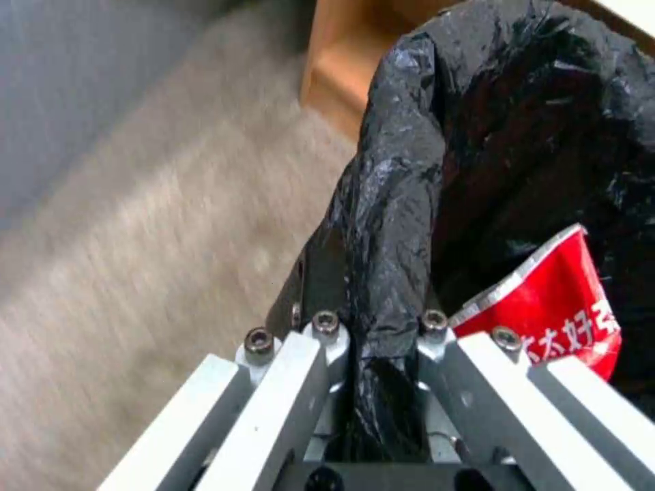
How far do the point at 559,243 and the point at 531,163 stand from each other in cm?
4.7

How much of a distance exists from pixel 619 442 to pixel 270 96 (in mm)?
579

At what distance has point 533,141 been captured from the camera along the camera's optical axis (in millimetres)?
186

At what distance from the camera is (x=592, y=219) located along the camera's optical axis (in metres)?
0.20

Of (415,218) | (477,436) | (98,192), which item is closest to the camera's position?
(477,436)

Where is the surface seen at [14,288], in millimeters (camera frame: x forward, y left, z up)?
(326, 310, -32)

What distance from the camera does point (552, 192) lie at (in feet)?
0.67

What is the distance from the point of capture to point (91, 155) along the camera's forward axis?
16.41 inches

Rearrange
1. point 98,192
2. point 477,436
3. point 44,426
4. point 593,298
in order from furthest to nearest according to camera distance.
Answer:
point 98,192
point 44,426
point 593,298
point 477,436

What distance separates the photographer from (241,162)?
487 mm

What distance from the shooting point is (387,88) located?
12.0 cm

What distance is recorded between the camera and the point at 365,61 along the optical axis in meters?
0.59

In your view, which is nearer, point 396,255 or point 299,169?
point 396,255

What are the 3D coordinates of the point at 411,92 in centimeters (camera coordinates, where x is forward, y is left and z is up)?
(12.1, -3.1, 4.2)

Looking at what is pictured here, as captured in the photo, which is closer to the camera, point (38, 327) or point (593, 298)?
point (593, 298)

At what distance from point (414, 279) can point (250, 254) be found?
34.7 centimetres

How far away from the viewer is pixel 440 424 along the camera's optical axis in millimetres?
91

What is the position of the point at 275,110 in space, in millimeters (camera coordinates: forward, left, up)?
(562, 86, 171)

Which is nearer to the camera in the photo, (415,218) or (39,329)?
(415,218)

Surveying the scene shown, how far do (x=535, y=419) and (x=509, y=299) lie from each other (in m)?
0.18

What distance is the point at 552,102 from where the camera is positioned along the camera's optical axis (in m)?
0.17

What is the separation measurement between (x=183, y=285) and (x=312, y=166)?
0.24 m

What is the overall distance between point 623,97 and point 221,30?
627 millimetres
